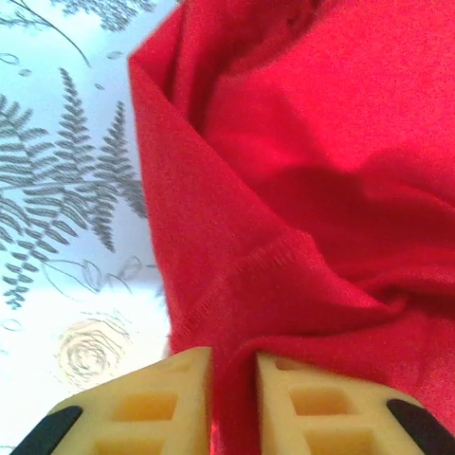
Where does the red cloth at (332, 146) sit relative to the end effector, in its frame, along all three axes, in meters? Answer: I'd say 0.038 metres right, 0.038 metres up and 0.071 metres forward.
